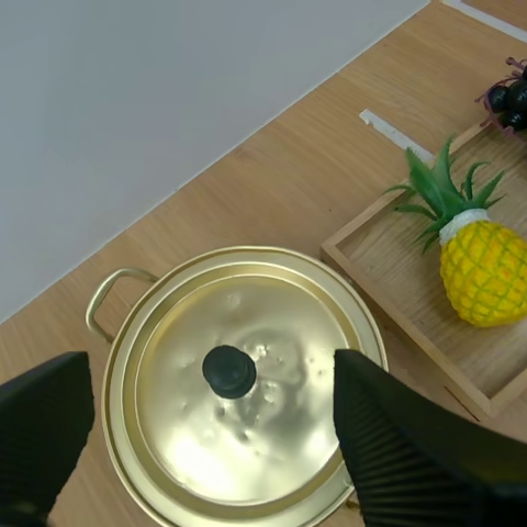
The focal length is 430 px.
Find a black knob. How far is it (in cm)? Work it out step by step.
Location: (228, 367)
Edges: (212, 388), (246, 354)
Apparent size = sqrt((246 - 212)^2 + (388 - 354)^2) = 48 px
Actual size: about 2.5 cm
Distance = focal length * actual size / apparent size = 430 * 2.5 / 48 = 22.4 cm
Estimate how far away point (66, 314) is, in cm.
37.8
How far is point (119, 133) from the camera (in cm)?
32.8
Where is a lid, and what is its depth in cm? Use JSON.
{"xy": [221, 436], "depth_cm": 23.6}
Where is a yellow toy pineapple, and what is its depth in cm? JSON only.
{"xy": [496, 280], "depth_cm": 24.9}
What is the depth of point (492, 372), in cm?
28.0
